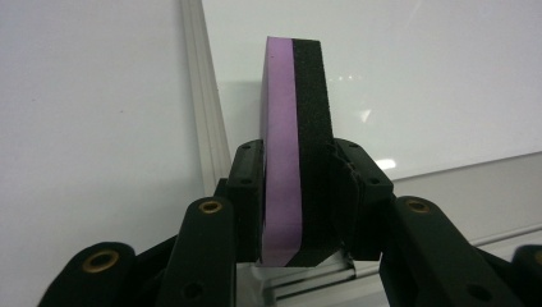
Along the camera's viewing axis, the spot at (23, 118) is 6.8 in out.
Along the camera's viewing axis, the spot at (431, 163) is 7.1 in out.
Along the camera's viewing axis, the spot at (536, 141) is 7.7 in out.
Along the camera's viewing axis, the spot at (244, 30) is 8.9 in out.
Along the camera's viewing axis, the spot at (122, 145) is 6.7 in out.
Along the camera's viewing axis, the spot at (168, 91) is 7.6 in out.
